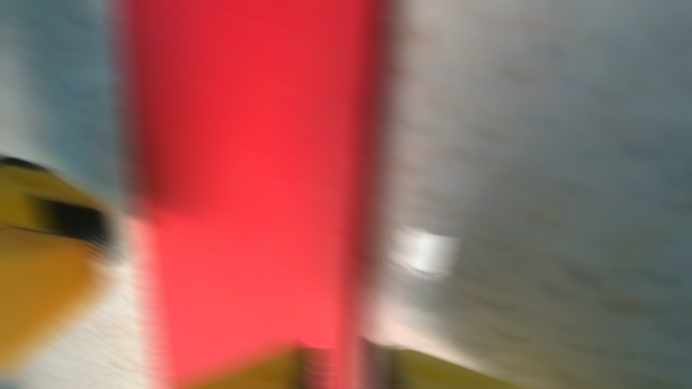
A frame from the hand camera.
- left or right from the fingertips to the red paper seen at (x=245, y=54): Left
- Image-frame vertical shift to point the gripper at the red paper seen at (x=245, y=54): Up
